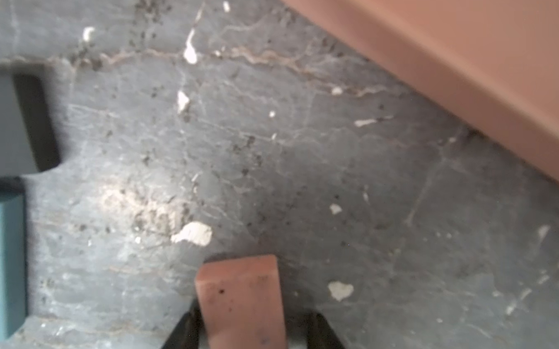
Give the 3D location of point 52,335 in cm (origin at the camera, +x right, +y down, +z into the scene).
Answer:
(-8.1, 5.3, 9.4)

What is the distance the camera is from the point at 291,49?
78 millimetres

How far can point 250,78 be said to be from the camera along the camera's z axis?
79mm

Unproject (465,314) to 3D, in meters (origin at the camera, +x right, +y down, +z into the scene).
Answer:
(0.064, 0.045, 0.104)

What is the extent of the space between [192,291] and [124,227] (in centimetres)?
3.0

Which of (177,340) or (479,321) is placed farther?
(479,321)

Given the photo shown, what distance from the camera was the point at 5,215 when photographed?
7.5 cm

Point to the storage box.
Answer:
(475, 46)

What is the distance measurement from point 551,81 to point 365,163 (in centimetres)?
5.4

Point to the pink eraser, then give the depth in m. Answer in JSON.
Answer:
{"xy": [238, 292], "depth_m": 0.084}

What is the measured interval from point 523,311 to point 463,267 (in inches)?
1.11

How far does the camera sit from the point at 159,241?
89mm

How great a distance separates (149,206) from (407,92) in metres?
0.084

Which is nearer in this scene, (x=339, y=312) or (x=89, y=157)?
(x=89, y=157)

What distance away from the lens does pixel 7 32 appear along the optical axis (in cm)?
7.0

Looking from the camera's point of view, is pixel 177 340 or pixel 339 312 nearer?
pixel 177 340

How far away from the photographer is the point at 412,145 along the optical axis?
0.287 ft

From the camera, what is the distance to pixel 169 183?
0.277 feet

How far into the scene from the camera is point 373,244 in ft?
0.311

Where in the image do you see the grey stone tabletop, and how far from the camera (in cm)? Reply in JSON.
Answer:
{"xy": [131, 46], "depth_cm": 7.4}
